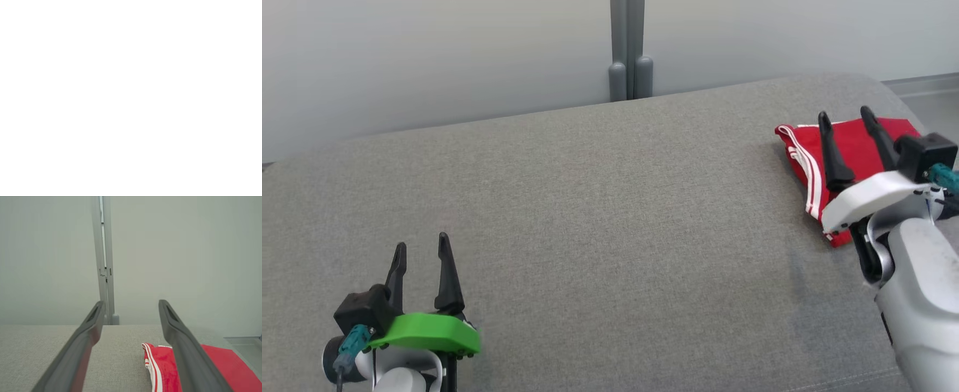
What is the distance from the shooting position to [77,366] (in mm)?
61

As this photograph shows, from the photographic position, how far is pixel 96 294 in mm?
713

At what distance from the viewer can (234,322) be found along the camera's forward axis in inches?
31.51

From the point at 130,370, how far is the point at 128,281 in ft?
1.511

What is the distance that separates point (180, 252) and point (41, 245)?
25.81 inches

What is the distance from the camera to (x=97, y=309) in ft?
0.318

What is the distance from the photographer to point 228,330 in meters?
0.822

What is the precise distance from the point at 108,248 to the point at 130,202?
21.2 cm

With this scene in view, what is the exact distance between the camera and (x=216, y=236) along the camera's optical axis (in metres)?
0.623

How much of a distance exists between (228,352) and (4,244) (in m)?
0.949

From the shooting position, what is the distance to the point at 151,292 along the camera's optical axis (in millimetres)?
720

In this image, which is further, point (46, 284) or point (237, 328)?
point (237, 328)

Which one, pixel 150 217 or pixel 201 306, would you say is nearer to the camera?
pixel 150 217

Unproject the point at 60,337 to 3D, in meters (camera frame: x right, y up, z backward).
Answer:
(-0.213, -0.131, -0.398)

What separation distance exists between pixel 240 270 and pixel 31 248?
1.034m

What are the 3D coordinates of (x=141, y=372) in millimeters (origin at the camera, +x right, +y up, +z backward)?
(23, -173, -297)

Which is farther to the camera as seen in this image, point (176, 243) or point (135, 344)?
point (176, 243)

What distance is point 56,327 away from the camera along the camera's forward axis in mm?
449

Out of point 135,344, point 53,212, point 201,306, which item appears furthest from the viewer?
point 201,306

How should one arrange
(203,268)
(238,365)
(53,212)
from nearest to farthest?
1. (238,365)
2. (53,212)
3. (203,268)

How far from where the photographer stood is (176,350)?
75 mm

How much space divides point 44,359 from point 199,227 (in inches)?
29.65

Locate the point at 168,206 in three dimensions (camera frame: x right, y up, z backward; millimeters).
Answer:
(161, 376, -572)
